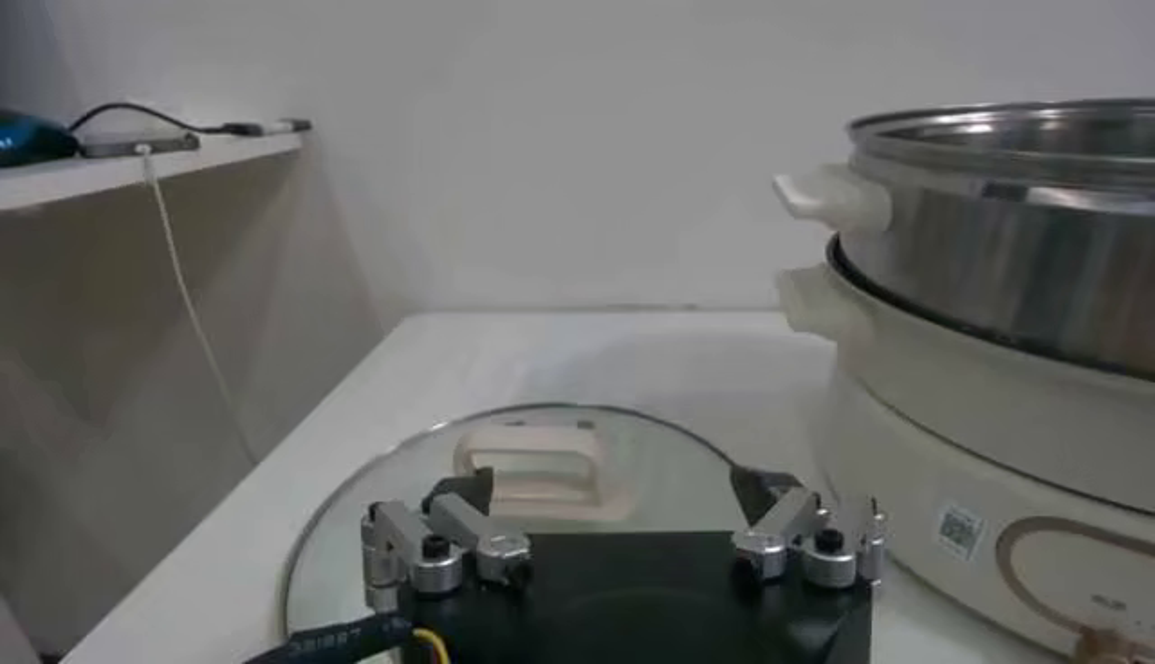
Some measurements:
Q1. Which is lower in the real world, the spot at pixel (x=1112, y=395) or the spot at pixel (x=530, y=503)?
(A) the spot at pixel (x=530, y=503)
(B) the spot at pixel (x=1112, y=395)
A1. (A) the spot at pixel (x=530, y=503)

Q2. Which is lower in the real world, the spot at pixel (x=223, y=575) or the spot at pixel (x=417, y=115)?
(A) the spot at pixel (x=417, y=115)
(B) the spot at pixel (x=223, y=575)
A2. (B) the spot at pixel (x=223, y=575)

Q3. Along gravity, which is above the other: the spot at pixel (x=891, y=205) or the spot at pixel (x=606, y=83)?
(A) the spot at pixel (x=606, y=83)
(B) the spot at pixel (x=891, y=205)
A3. (A) the spot at pixel (x=606, y=83)

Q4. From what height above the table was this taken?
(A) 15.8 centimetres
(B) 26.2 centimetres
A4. (B) 26.2 centimetres

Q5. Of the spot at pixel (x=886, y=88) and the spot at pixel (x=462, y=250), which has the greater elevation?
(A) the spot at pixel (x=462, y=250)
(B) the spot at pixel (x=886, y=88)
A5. (B) the spot at pixel (x=886, y=88)

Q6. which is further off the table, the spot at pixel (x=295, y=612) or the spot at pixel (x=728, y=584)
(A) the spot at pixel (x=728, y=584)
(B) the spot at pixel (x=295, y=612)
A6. (A) the spot at pixel (x=728, y=584)

